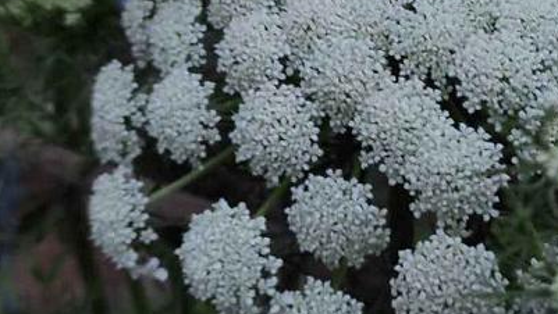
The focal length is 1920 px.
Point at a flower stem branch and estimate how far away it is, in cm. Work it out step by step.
Position in the image: (191, 175)
Opposite edges: (148, 203), (231, 150)
Size in the image = sqrt((231 - 148)**2 + (203 - 150)**2) = 98 px
Real size ~ 1.8 cm
Depth = focal length * real size / size in the image = 1920 * 1.8 / 98 = 35.3 cm
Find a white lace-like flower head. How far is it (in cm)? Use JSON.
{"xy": [377, 84], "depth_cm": 33.6}
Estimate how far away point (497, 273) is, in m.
0.328
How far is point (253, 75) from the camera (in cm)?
34.2
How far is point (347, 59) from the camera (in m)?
0.337
